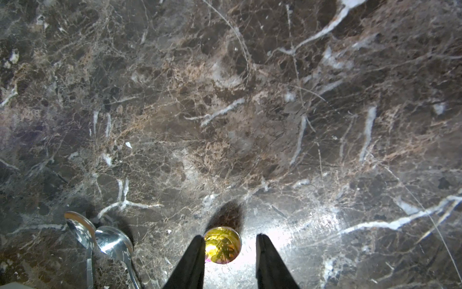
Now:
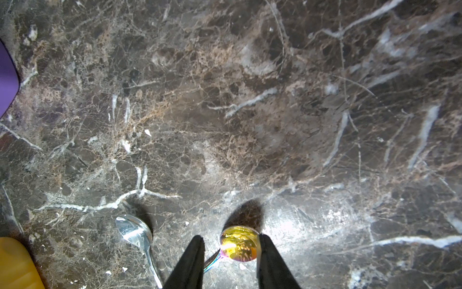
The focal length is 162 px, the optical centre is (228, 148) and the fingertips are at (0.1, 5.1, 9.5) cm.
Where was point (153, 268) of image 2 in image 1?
[136, 283]
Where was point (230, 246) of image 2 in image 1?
[211, 249]
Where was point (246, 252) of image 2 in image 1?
[225, 254]
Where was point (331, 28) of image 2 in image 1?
[284, 47]
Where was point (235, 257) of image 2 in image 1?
[216, 261]
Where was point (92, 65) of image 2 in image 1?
[74, 85]
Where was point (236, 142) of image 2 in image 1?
[212, 148]
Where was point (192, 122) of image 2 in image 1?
[170, 133]
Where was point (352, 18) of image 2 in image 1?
[300, 38]
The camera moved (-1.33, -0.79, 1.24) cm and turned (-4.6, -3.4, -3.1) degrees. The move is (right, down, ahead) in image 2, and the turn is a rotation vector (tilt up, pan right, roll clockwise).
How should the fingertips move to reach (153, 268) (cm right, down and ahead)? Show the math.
In image 1: (136, 283)
Lens distortion: small
Corrected for the turn = (136, 283) rotated by (4.6, 3.4, 3.1) degrees = (147, 254)
Shift in y = 254 - 268 = -14 px
Pixels from centre = 254 - 148 = 106 px
Depth = (focal length * move down - pixels from centre * move ahead) / shift = (162 * (-0.79) - 106 * 1.24) / (-14) = (-127.98 - 131.44) / (-14) = -259.42 / (-14) = 18.5 cm
Right of the camera: about -8.6 cm
Down from the camera: about 12.8 cm
Offset = (right, down, depth) - fingertips = (-8.6, 12.8, 18.5) - (0.1, 5.1, 9.5) = (-8.7, 7.7, 9.0) cm
Is that point where the fingertips would close? no
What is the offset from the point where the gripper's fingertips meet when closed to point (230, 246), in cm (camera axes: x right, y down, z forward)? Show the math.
In image 1: (211, 249)
Lens distortion: small
Corrected for the turn = (211, 249) rotated by (4.6, 3.4, 3.1) degrees = (216, 231)
Shift in y = 231 - 246 = -15 px
Pixels from centre = 231 - 148 = 83 px
Depth = (focal length * move down - pixels from centre * move ahead) / shift = (162 * (-0.79) - 83 * 1.24) / (-15) = (-127.98 - 102.92) / (-15) = -230.9 / (-15) = 15.4 cm
Right of the camera: about 0.2 cm
Down from the camera: about 8.7 cm
Offset = (right, down, depth) - fingertips = (0.2, 8.7, 15.4) - (0.1, 5.1, 9.5) = (0.1, 3.6, 5.9) cm
Is that point where the fingertips would close? no
